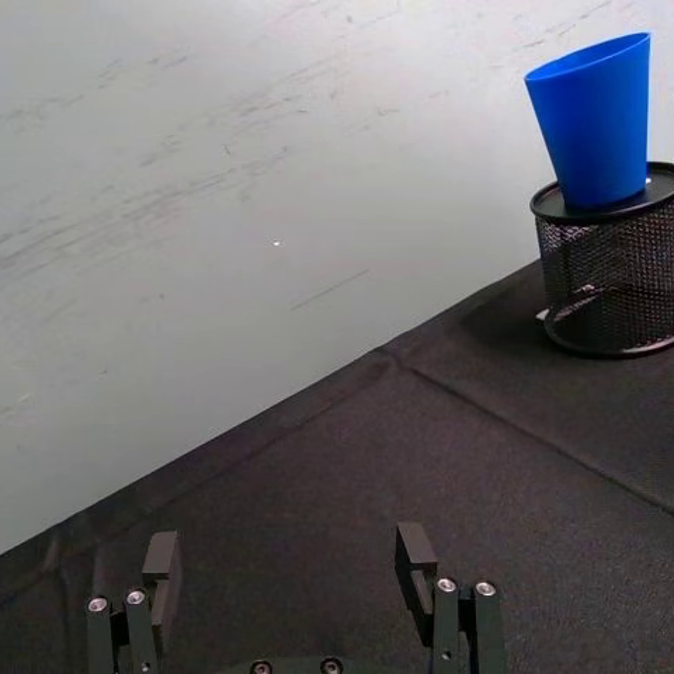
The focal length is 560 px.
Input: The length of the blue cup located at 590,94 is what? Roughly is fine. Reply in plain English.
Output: I'd put the blue cup located at 590,94 at 9 cm.
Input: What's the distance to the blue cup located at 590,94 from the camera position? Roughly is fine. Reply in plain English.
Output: 29 cm, roughly.
